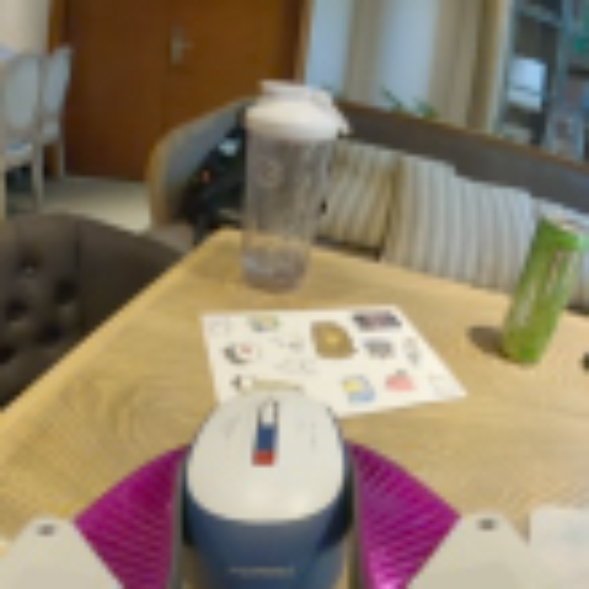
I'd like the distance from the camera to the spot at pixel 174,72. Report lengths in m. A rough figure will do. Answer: 2.93
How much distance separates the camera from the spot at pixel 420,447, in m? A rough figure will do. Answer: 0.34
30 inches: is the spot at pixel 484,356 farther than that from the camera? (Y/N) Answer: N.
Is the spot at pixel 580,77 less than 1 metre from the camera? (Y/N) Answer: N.
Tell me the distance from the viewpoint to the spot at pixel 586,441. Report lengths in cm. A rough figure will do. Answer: 35
